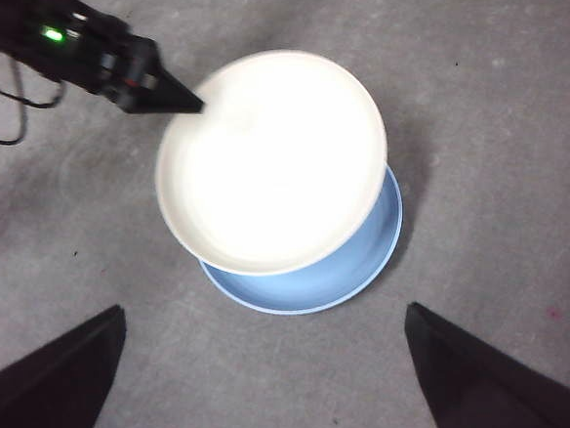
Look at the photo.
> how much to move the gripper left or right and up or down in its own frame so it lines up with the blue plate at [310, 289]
4.1 cm to the right and 13.7 cm down
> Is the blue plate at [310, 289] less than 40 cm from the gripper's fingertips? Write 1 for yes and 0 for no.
1
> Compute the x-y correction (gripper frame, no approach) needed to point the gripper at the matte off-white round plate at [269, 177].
0.3 cm to the right and 3.7 cm down
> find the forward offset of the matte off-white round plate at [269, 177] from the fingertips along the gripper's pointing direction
26.2 cm
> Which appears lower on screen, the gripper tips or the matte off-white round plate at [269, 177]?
the gripper tips
